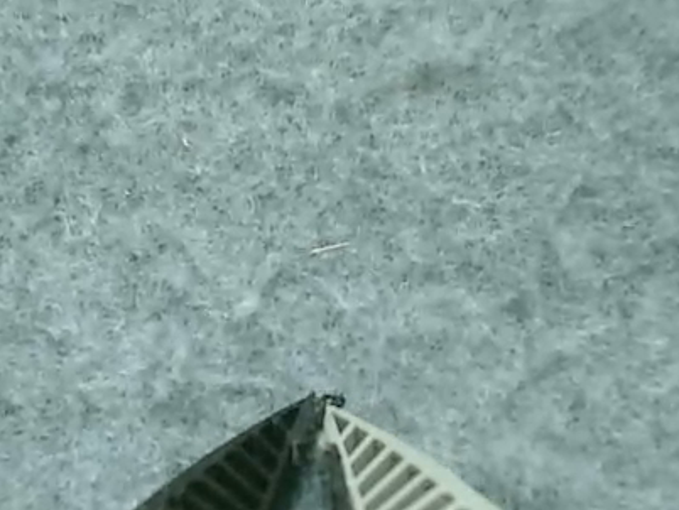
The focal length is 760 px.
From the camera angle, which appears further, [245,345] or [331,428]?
[245,345]

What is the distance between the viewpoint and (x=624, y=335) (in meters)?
0.131

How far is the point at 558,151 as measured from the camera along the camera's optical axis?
13.8 centimetres

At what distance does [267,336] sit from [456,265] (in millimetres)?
37

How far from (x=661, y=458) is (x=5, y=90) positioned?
0.144 m

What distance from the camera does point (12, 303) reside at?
15.1cm

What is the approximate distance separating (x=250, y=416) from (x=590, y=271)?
0.066 m

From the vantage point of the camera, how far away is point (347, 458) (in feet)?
0.368

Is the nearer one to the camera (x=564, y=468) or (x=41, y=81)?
(x=564, y=468)

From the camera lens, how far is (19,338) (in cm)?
14.9

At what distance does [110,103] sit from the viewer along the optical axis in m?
0.154

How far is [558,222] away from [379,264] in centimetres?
3.3

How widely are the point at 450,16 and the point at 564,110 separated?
0.092ft

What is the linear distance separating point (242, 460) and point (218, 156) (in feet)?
0.205

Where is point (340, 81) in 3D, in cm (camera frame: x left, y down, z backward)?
(0.0, -3.3, -14.7)

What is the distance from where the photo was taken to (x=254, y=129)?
0.486ft

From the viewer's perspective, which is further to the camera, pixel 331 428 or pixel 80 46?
pixel 80 46

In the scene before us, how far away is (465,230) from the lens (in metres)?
0.138

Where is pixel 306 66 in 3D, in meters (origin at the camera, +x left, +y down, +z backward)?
(0.006, -0.036, -0.148)

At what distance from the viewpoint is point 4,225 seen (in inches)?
6.06

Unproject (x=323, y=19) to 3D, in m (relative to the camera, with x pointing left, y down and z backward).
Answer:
(0.003, -0.045, -0.149)
